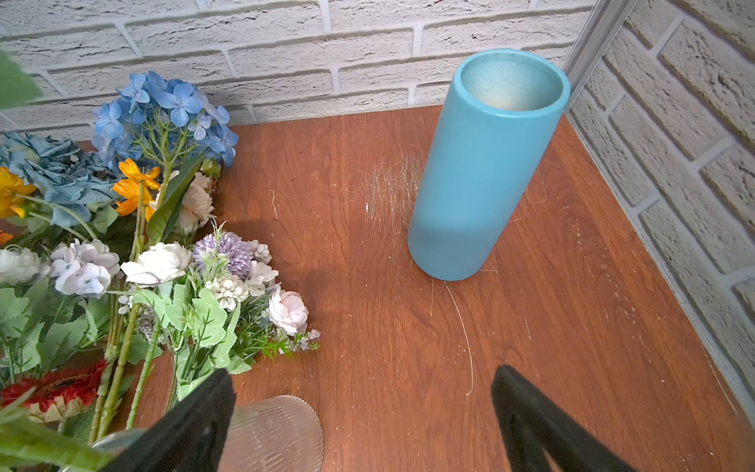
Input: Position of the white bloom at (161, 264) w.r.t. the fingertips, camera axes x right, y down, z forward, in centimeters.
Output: -19.2, -1.9, 16.2
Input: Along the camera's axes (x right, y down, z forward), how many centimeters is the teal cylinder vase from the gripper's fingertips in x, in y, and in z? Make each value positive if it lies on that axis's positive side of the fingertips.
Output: 11.5, -14.8, 11.2
